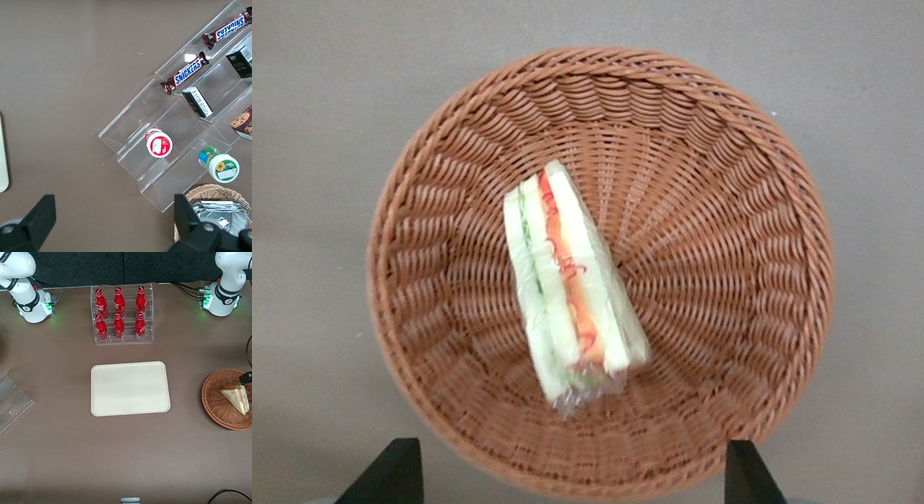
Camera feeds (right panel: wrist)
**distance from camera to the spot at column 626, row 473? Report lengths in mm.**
351 millimetres

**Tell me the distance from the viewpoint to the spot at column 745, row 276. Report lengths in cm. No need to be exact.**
36 centimetres

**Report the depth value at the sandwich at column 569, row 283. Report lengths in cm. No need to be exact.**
28 centimetres

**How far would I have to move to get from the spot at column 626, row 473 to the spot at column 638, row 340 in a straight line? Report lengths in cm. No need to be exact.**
12 centimetres

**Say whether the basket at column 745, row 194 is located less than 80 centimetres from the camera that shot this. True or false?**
true

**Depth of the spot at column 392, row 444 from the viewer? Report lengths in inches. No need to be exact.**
6 inches

